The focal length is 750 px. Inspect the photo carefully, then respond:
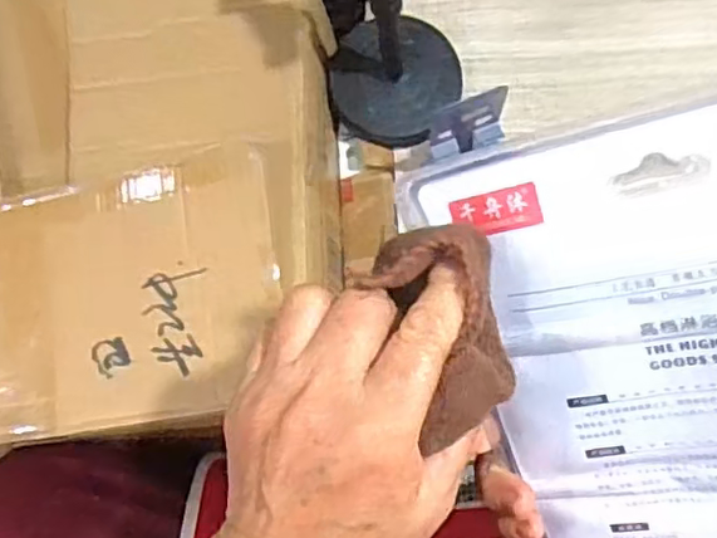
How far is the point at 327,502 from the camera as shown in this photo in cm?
24.4

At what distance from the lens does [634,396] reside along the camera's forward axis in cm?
28.0

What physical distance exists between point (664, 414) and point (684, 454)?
22mm

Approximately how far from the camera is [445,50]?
2.154ft

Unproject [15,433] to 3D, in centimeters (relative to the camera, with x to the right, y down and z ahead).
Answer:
(-25.0, 12.5, 57.9)

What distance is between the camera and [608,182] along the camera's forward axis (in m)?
0.254

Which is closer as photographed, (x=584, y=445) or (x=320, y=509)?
(x=320, y=509)

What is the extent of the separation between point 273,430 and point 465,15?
1.721ft

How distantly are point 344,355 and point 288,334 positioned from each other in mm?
24

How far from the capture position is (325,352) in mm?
262

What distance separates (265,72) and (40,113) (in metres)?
0.216

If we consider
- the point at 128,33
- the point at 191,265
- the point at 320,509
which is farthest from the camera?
the point at 128,33

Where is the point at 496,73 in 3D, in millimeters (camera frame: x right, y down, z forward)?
(123, -165, 664)

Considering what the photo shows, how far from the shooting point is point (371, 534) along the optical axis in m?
0.248

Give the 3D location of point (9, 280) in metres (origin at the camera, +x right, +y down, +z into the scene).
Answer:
(-0.268, 0.014, 0.626)

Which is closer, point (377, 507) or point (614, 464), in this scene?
point (377, 507)

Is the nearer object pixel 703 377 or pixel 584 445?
pixel 703 377

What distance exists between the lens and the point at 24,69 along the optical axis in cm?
69.8

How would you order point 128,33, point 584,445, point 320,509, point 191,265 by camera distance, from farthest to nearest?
point 128,33, point 191,265, point 584,445, point 320,509

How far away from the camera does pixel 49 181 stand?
2.335 feet

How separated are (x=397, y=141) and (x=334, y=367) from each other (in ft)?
1.365

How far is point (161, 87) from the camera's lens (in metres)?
0.634

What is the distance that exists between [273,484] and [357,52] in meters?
0.469
